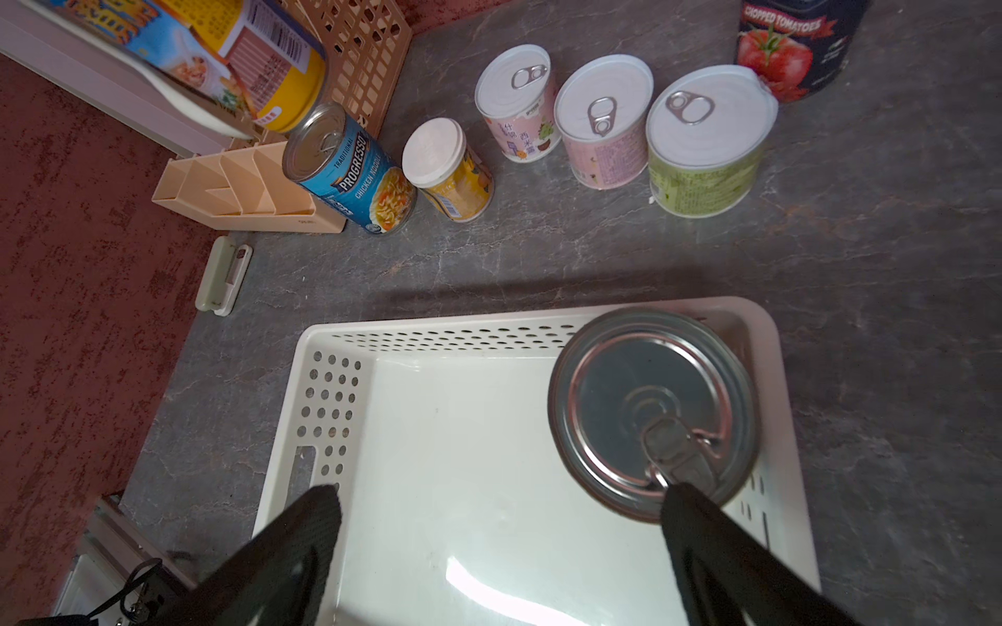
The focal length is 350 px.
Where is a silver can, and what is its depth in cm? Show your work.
Location: (650, 400)
Endpoints: (554, 440), (753, 384)
Apparent span = √((753 - 554)² + (440 - 384)²) = 207 px
Actual span ≈ 8.6 cm
Depth = focal length · actual span / apparent span = 350 · 8.6 / 207 = 14.5 cm
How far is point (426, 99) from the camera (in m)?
0.471
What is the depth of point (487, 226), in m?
0.365
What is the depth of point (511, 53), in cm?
33.4
